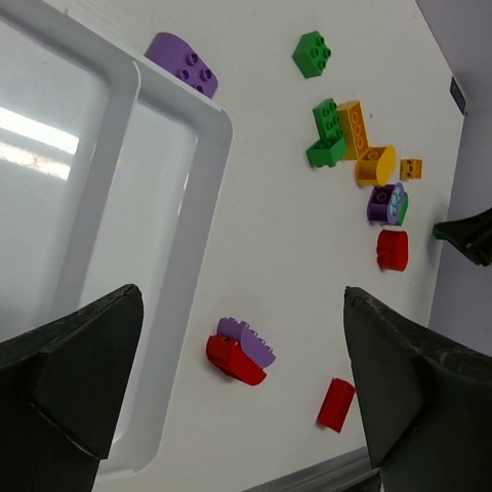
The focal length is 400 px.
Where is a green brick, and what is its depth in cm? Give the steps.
Pixel: (312, 53)
Edge pixels: (302, 37), (321, 73)
Span in the image = √((321 - 302)² + (73 - 37)²) = 41 px
Actual span ≈ 4.1 cm
Distance from the camera = focal length · actual span / span in the image = 400 · 4.1 / 41 = 40.0 cm
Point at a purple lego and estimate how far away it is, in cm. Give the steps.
Pixel: (168, 50)
Edge pixels: (153, 41), (217, 83)
Span in the image = √((217 - 153)² + (83 - 41)²) = 77 px
Actual span ≈ 5.6 cm
Distance from the camera = focal length · actual span / span in the image = 400 · 5.6 / 77 = 29.1 cm
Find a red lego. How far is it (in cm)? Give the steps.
Pixel: (339, 395)
Edge pixels: (328, 426), (345, 381)
Span in the image = √((345 - 328)² + (426 - 381)²) = 48 px
Actual span ≈ 6.2 cm
Distance from the camera = focal length · actual span / span in the image = 400 · 6.2 / 48 = 51.7 cm
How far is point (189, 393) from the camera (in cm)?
36.2
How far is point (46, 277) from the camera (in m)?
0.257
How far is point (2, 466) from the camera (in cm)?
7.2
